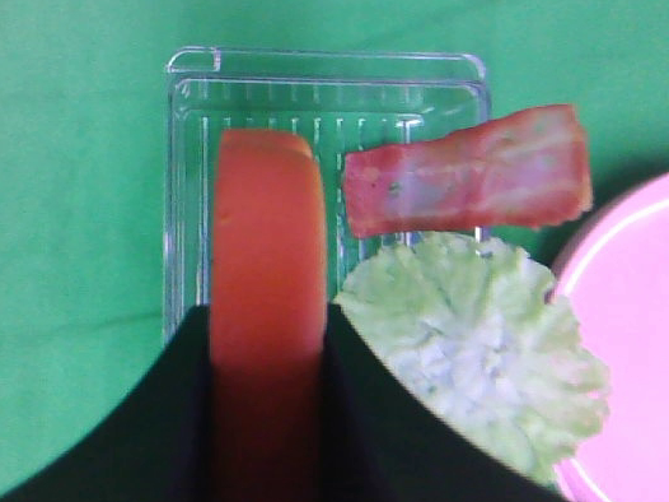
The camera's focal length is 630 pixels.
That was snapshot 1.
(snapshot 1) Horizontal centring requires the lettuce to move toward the left.
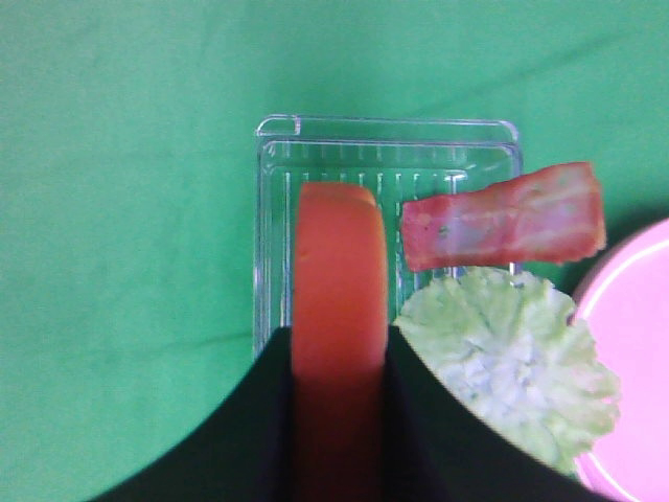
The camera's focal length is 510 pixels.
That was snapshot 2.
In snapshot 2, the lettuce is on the right.
